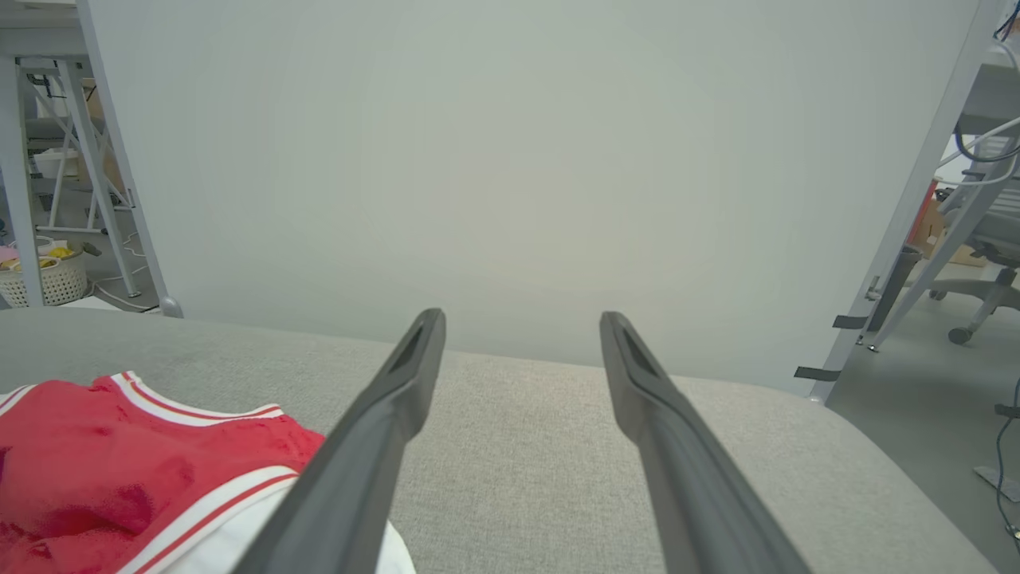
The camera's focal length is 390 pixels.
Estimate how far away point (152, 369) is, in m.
0.359
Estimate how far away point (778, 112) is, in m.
0.454
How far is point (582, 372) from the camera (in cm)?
42.6
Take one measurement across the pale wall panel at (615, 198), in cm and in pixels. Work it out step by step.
Physical size ≈ 114.4 cm
Opposite edges: (141, 198), (899, 198)
Size in pixels = 899 - 141 = 758 px
